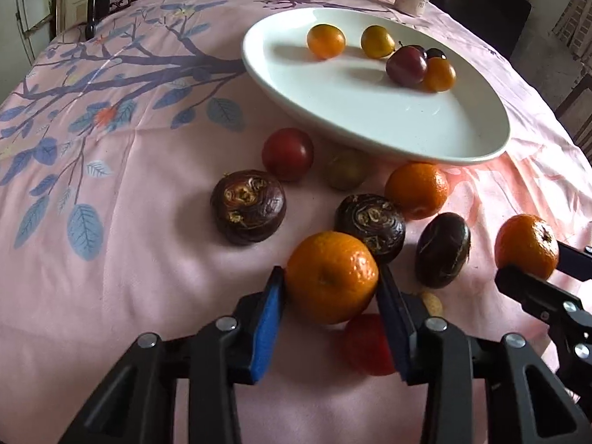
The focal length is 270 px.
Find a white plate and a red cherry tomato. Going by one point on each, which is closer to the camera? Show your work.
White plate: pixel (348, 96), depth ~ 21.1 cm
Red cherry tomato: pixel (289, 150), depth ~ 14.7 cm
Compare the depths: 14.7 < 21.1
Closer: red cherry tomato
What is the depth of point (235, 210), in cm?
12.5
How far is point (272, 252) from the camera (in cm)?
13.7
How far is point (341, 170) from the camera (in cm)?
15.6
